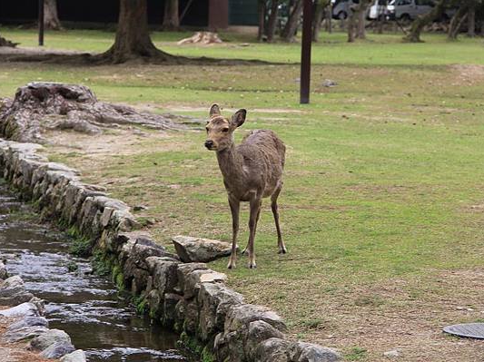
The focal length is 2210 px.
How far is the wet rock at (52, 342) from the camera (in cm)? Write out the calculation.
Edges: (29, 345), (74, 346)
Physical span ≈ 33.0 cm
Span in the image = √((74 - 29)² + (346 - 345)²) = 45 px
Distance = focal length · physical span / span in the image = 2210 · 33.0 / 45 = 1620.7 cm
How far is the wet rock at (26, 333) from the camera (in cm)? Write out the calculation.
Edges: (4, 337), (48, 328)
Physical span ≈ 33.8 cm
Span in the image = √((48 - 4)² + (337 - 328)²) = 45 px
Distance = focal length · physical span / span in the image = 2210 · 33.8 / 45 = 1660.0 cm
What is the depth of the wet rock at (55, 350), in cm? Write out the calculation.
Edges: (43, 357), (71, 344)
Physical span ≈ 22.2 cm
Span in the image = √((71 - 43)² + (357 - 344)²) = 31 px
Distance = focal length · physical span / span in the image = 2210 · 22.2 / 31 = 1582.6 cm
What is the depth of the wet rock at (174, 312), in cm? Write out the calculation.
Edges: (174, 293), (170, 326)
Physical span ≈ 29.8 cm
Span in the image = √((174 - 170)² + (326 - 293)²) = 33 px
Distance = focal length · physical span / span in the image = 2210 · 29.8 / 33 = 1995.7 cm
